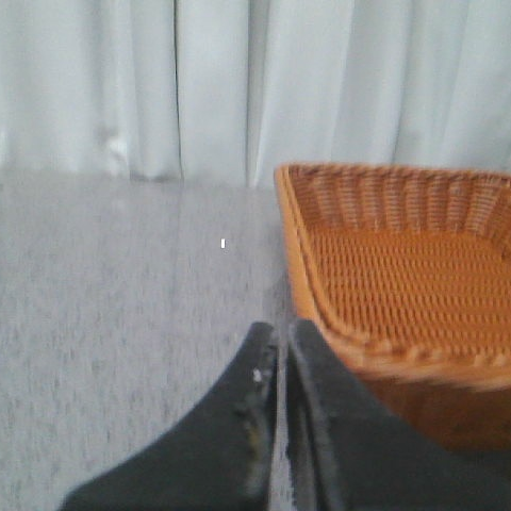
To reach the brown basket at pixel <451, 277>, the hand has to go right.
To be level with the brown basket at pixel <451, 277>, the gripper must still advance 27.8 cm.
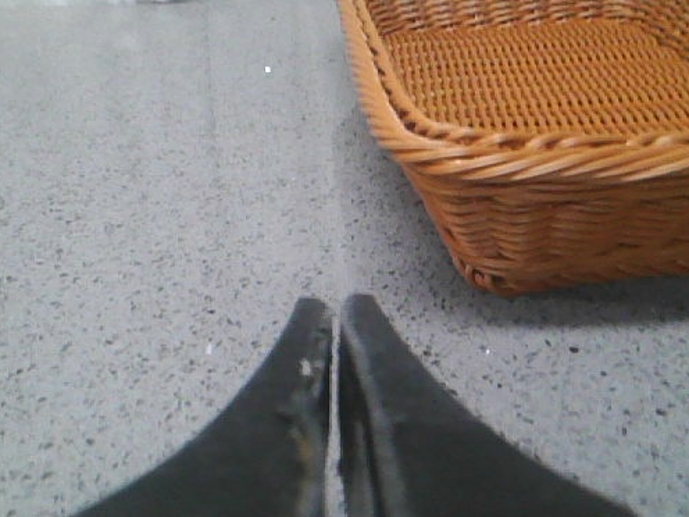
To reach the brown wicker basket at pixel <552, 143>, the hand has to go right.
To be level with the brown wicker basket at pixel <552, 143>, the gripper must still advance 7.8 cm.
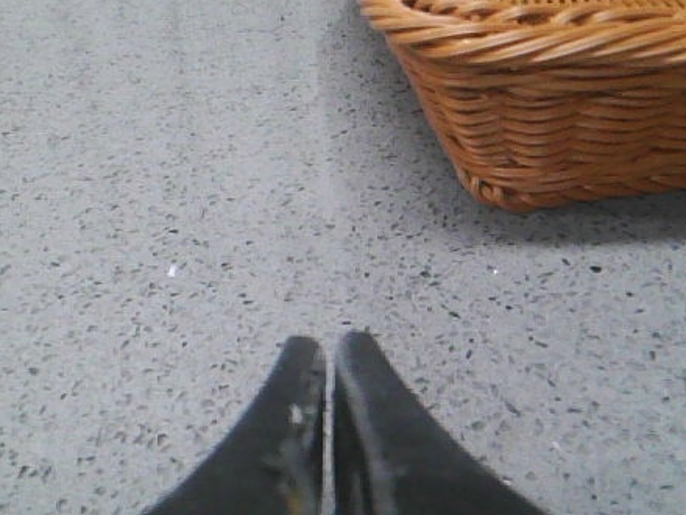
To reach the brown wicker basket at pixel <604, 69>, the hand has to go right.
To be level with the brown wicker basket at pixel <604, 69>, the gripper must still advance 7.3 cm.
